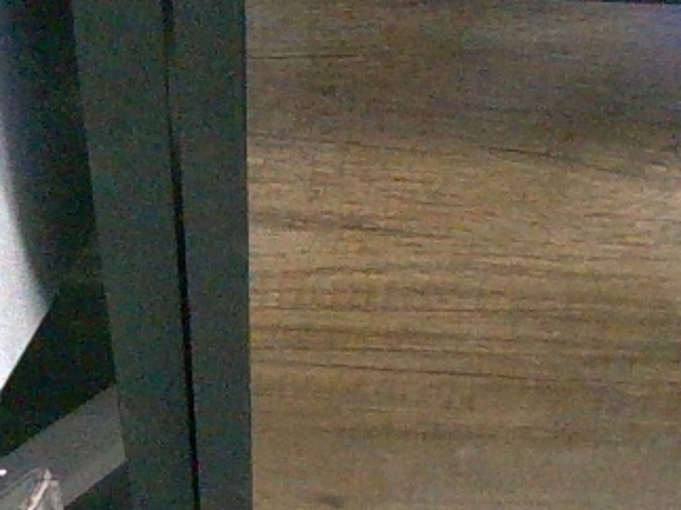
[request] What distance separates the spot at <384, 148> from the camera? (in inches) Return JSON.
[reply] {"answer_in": 14.0}
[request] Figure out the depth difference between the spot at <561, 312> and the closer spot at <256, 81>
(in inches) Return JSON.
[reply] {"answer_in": 2.1}
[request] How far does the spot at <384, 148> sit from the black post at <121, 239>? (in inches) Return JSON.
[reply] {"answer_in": 4.8}
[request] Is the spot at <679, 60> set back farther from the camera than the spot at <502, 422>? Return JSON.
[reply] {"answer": false}
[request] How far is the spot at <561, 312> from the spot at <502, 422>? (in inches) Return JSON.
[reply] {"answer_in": 2.8}
